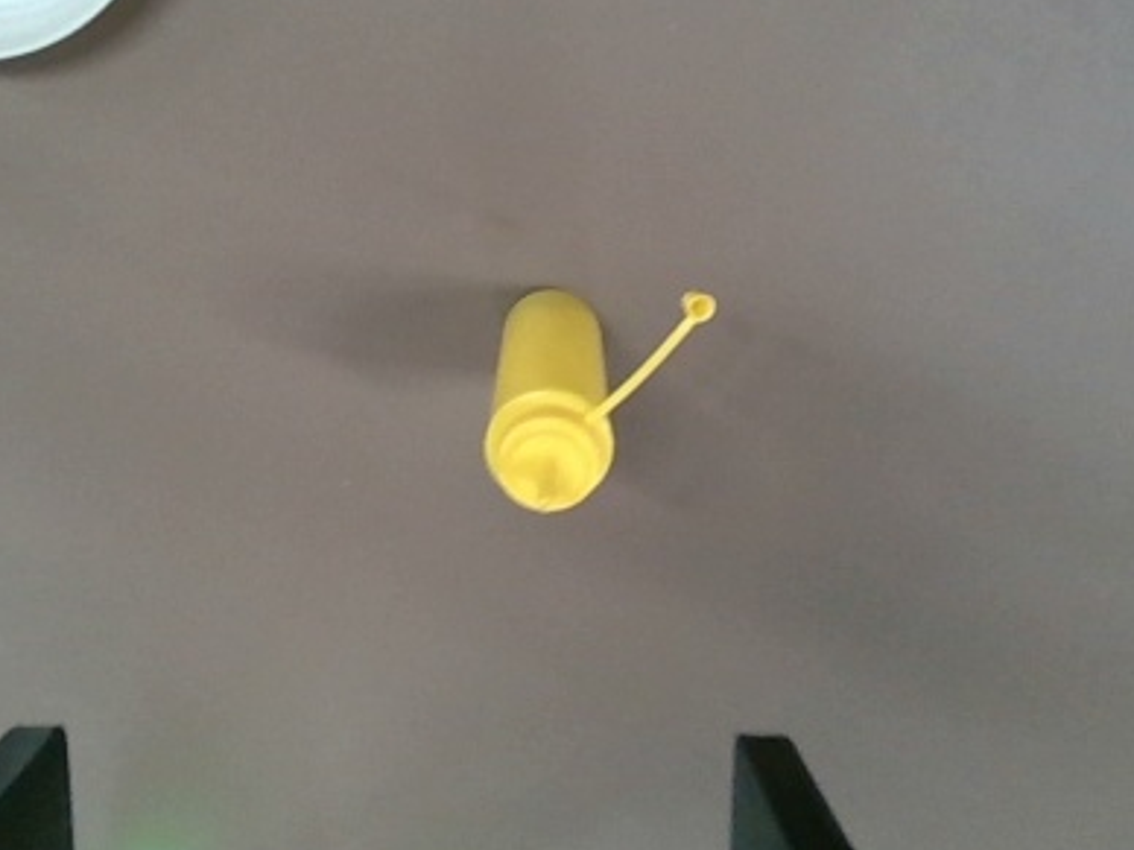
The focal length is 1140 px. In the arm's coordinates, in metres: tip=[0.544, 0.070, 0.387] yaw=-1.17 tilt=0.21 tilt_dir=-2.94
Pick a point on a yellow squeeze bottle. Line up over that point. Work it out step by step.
Yellow squeeze bottle: at (548, 433)
Spot straight below the gripper: (490, 213)
Gap right in the picture ≈ 0.025 m
Gap up in the picture ≈ -0.046 m
Picture right, in the arm's axes = (cos(yaw), sin(yaw)) = (cos(-1.17), sin(-1.17)) = (0.390, -0.921)
Picture up, in the arm's axes = (-sin(yaw), cos(yaw)) = (0.921, 0.390)
Move = gap right · picture right + gap up · picture up = 0.025 · (0.390, -0.921) + (-0.046) · (0.921, 0.390) = (-0.033, -0.041) m
New position = tip + move = (0.544, 0.070) + (-0.033, -0.041) = (0.511, 0.029) m
Distance to move = √((-0.033)² + (-0.041)²) = 0.053 m
Lined up before moving (within 0.02 m)? 0.053 ≥ 0.02, so no
